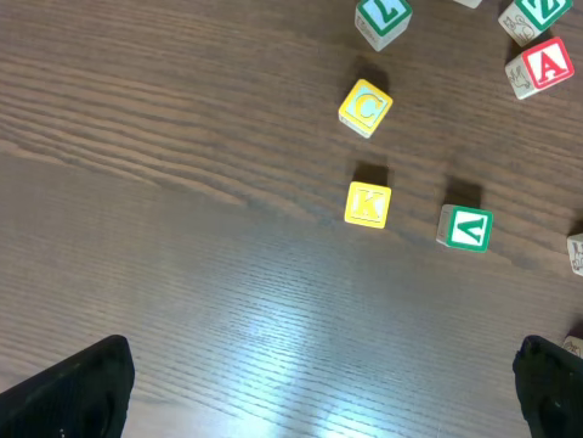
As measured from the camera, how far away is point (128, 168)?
34.0cm

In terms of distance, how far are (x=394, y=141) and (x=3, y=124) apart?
33.0 cm

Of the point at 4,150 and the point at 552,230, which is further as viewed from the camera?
the point at 4,150

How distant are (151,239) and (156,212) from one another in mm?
23

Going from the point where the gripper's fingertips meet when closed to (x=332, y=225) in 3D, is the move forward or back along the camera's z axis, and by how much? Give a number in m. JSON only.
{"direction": "forward", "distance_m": 0.226}

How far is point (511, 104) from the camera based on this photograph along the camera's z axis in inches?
11.67

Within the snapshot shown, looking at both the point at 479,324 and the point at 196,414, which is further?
the point at 196,414

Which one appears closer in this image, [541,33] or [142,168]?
[541,33]

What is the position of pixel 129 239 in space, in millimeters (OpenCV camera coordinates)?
(-137, 17, 344)

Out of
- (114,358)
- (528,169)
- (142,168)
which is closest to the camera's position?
(114,358)

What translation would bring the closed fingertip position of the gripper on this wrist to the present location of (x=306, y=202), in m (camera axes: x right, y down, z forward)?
(0.007, -0.047, 0.227)

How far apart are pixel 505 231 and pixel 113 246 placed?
12.81 inches

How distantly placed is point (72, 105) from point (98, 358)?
0.32 metres

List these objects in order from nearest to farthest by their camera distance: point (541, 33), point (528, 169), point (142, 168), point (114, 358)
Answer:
point (114, 358) < point (541, 33) < point (528, 169) < point (142, 168)

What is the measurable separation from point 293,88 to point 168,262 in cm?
17.8

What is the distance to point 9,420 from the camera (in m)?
0.07

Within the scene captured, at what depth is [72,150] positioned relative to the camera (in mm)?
345

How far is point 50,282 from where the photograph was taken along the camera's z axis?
35.5 cm

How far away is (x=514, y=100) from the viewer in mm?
296

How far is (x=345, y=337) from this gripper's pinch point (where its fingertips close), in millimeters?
243

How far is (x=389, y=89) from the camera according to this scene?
308mm

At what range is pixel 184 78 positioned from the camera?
32.9 cm

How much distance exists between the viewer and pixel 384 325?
0.32m

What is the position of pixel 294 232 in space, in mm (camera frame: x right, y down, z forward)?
(3, 11, 325)

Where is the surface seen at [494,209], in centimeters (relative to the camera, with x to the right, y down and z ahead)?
(16.2, -0.7, 30.3)

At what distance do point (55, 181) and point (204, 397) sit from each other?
22.4 cm

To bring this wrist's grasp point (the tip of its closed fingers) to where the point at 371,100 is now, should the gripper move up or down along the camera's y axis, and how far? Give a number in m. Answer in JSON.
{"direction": "up", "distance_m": 0.119}
